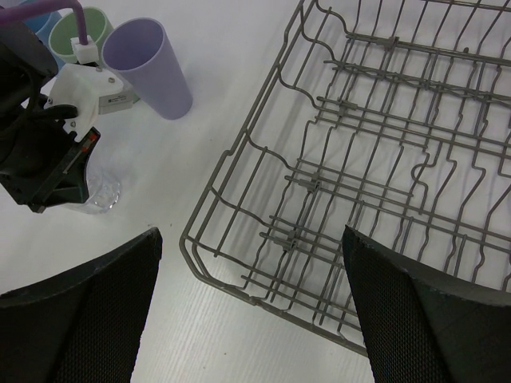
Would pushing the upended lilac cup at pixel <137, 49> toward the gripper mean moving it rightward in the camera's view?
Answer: yes
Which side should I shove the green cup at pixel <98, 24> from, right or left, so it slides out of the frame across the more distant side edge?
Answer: left
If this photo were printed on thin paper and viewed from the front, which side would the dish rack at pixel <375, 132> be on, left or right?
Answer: right
